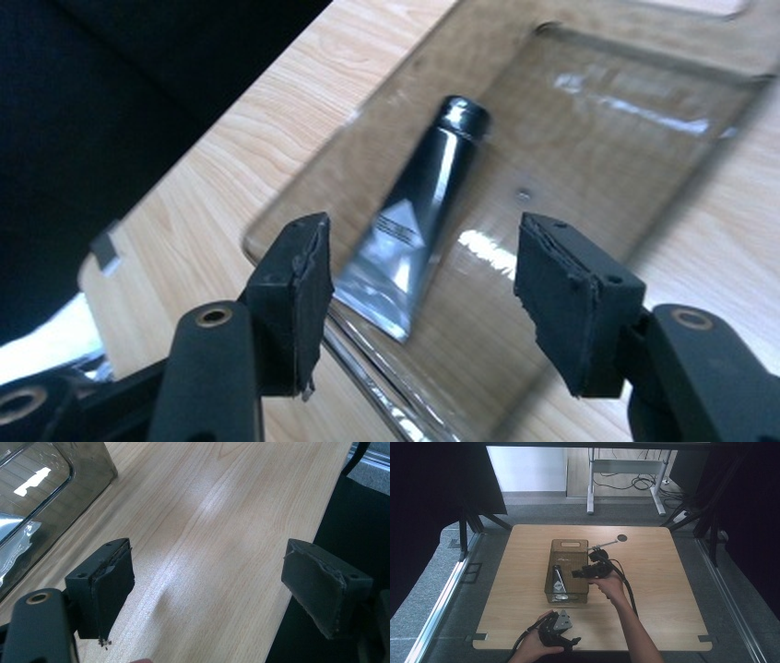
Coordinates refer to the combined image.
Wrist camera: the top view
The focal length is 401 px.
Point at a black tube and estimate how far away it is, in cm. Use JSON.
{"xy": [418, 216], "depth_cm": 23.6}
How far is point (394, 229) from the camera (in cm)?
24.1
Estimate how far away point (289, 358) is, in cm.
7.3
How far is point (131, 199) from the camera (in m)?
1.149
